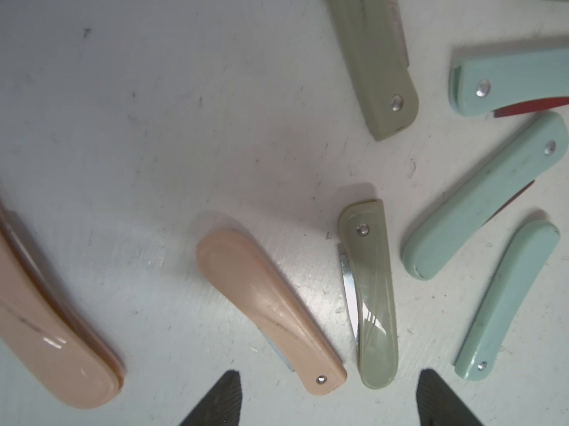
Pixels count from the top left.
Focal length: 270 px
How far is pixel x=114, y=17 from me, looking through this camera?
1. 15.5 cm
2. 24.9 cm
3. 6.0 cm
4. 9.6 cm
4
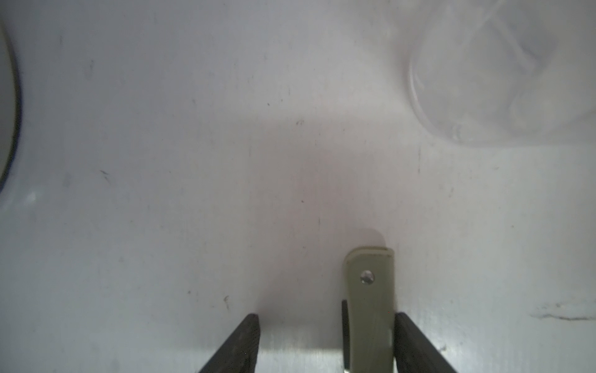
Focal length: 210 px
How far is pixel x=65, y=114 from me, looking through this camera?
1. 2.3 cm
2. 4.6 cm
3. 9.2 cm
3
